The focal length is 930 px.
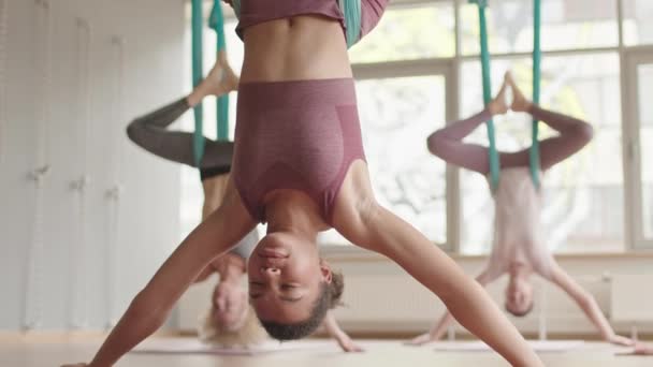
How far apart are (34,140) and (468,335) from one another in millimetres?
3572

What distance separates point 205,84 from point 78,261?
300 centimetres

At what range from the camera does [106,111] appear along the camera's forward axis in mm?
7344

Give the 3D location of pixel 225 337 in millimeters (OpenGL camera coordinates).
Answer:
(-543, -825, -4996)

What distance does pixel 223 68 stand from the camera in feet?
14.6

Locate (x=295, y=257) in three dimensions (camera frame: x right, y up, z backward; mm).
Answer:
(-77, -186, -2355)

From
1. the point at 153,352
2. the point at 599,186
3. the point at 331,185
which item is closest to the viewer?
the point at 331,185

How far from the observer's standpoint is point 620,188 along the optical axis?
7.38 metres

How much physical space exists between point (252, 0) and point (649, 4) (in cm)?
554

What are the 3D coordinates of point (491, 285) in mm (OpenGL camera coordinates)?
(1285, -800, -7273)

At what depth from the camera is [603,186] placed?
741 centimetres

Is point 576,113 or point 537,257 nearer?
point 537,257

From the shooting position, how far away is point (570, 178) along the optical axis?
24.4 ft

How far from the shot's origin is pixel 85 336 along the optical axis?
22.6ft

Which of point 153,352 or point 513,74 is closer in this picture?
point 153,352

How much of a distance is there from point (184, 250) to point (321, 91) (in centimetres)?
59

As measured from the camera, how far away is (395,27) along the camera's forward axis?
803 centimetres

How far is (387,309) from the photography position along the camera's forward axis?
7.46 metres

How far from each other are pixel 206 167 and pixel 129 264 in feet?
9.90

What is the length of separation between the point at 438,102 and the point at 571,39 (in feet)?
3.92

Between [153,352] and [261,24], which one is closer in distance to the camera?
[261,24]

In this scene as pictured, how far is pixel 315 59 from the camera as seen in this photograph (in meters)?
2.70

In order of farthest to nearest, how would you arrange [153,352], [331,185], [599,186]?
[599,186], [153,352], [331,185]
